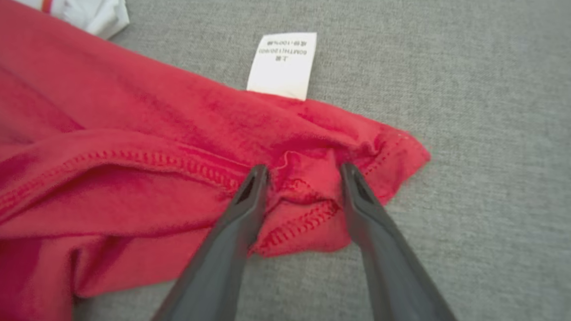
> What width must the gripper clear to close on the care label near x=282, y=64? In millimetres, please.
27
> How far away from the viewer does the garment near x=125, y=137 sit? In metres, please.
0.099
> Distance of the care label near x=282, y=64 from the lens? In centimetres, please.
10.9
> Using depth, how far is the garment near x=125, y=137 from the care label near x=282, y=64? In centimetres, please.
7.2
